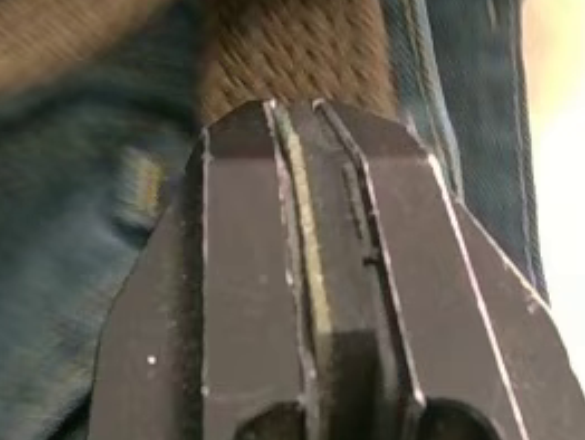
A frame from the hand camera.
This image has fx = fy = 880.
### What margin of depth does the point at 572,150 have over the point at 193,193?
17.7 centimetres

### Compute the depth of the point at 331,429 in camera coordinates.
6.5 centimetres

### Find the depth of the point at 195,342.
6.2 centimetres

